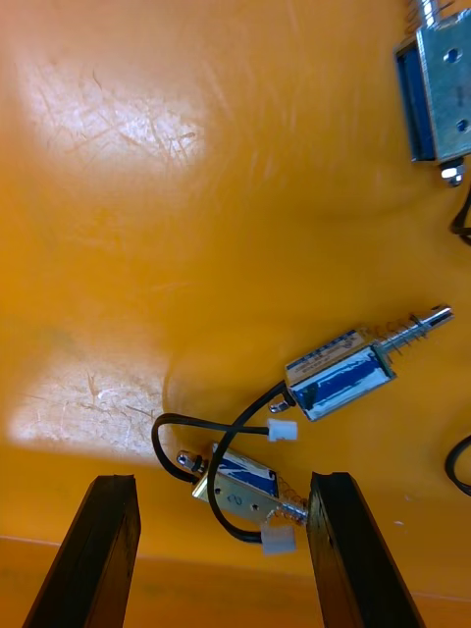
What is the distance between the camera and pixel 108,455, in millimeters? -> approximately 146 millimeters
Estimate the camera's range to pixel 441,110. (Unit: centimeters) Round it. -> approximately 9 centimeters
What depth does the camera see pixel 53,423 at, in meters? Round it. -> approximately 0.14 meters
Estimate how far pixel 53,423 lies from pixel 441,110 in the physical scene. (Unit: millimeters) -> approximately 154 millimeters
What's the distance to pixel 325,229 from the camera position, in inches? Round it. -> approximately 4 inches
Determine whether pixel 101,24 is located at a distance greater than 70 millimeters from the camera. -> yes
